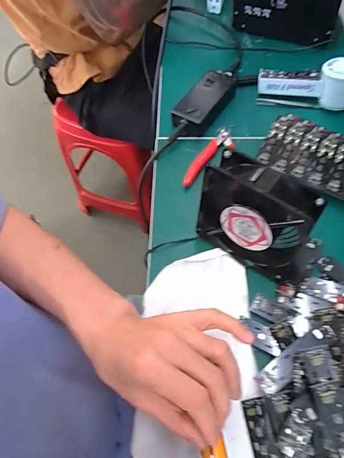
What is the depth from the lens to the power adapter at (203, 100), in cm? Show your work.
Opposite edges: (230, 72), (185, 120)
Real span parallel to the image plane ≈ 10.0 cm
Span in the image = √((230 - 185)² + (120 - 72)²) = 66 px
Focal length ≈ 340 px
Depth = focal length · real span / span in the image = 340 · 10.0 / 66 = 51.5 cm
